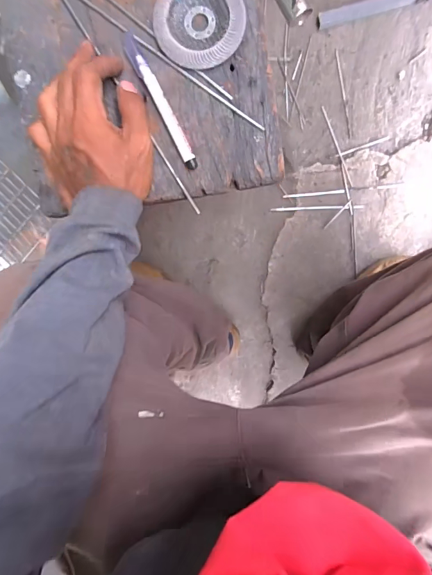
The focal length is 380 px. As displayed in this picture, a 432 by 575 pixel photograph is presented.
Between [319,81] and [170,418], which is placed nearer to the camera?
[170,418]

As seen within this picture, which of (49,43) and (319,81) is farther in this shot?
(319,81)

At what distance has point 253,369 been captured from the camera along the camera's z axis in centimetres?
80.9

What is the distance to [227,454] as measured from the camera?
34.4 centimetres

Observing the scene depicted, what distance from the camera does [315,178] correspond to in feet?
2.400

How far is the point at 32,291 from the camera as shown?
0.297 metres

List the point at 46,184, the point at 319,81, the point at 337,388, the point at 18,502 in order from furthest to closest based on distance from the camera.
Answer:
the point at 319,81
the point at 46,184
the point at 337,388
the point at 18,502

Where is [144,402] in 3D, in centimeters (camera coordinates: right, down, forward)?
(-6.4, 10.4, 35.6)

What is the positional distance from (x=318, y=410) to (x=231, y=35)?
34.3cm

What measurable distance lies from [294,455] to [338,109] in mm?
633

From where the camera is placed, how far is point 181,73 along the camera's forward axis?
35.3 cm

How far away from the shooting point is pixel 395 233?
0.724m

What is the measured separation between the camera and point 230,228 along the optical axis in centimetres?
76.5

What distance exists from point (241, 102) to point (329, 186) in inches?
16.91

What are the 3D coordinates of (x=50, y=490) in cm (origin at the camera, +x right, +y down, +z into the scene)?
(-9.6, 11.8, 23.3)

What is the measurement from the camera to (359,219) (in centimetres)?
73.5

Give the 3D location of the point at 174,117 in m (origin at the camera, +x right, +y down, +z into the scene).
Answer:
(-0.038, -0.159, 0.355)

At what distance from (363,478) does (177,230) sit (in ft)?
1.841

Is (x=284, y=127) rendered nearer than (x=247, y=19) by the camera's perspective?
No

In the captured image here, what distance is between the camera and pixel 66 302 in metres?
0.283

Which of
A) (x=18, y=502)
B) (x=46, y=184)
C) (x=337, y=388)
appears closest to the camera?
(x=18, y=502)

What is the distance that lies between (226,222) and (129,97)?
0.432 meters

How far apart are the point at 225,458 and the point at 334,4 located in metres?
0.781
